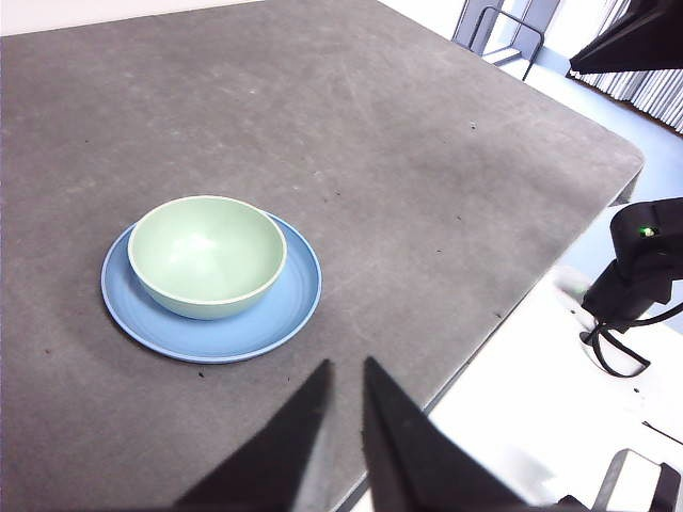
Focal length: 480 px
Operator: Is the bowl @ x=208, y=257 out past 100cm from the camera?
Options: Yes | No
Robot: No
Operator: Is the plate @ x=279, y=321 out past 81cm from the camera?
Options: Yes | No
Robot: No
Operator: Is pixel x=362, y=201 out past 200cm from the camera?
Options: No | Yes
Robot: No
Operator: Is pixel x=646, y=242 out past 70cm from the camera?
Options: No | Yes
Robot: No
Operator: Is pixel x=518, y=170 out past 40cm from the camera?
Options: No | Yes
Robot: Yes
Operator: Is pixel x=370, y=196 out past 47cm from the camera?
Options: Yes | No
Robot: Yes
